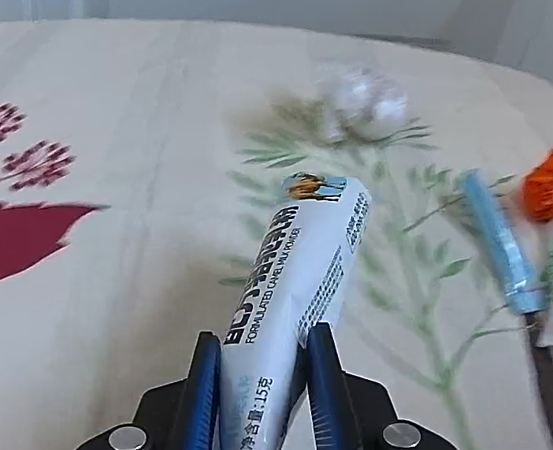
Query: What distance separates the point at 106,180 from the camera? Answer in a sentence.
Result: The point at 106,180 lies at roughly 23.5 centimeters from the camera.
Query: Does the camera see the tabletop at pixel 99,106 from a shorter distance than the white-and-blue milk powder sachet at pixel 296,296? Answer yes or no.
Result: No
Query: Roughly how far is the white-and-blue milk powder sachet at pixel 296,296 from the point at 283,176 in the actual scene? Answer in a sentence.
Result: A string stretched from the white-and-blue milk powder sachet at pixel 296,296 to the point at 283,176 would measure 14.2 centimeters.
Query: What's the difference between how far the point at 283,176 is and how far the point at 304,182 is from the camera? Answer in a sentence.
Result: The range offset of the point at 283,176 beyond the point at 304,182 is 10.1 centimeters.
